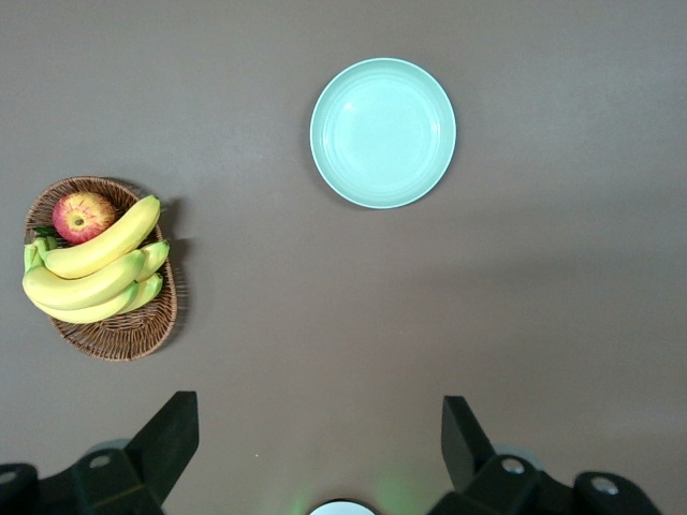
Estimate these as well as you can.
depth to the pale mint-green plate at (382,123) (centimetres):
58
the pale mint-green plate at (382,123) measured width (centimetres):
20
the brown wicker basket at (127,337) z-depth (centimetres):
64
